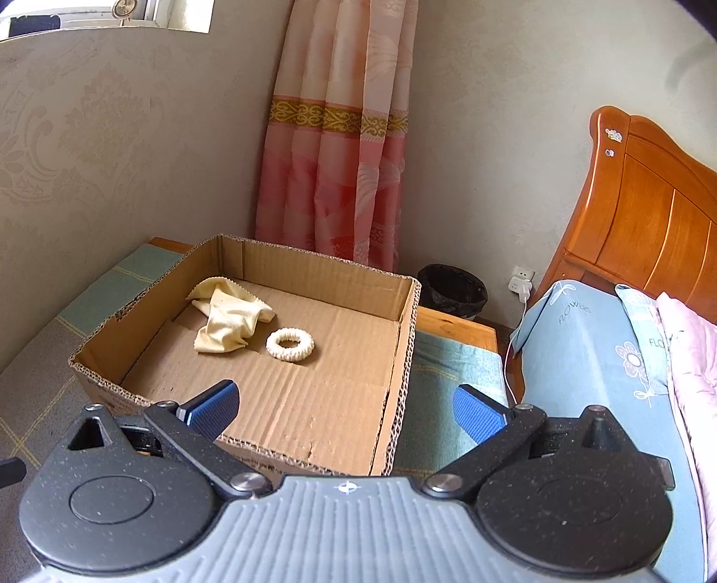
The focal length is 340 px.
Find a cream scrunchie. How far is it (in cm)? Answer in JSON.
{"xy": [290, 355], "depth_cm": 31.5}
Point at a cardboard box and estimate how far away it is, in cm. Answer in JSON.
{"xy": [327, 414], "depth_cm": 27.8}
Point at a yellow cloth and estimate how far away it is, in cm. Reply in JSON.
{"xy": [232, 310], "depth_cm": 32.3}
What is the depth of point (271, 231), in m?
0.844
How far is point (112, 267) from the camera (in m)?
0.423
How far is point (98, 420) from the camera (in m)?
0.070
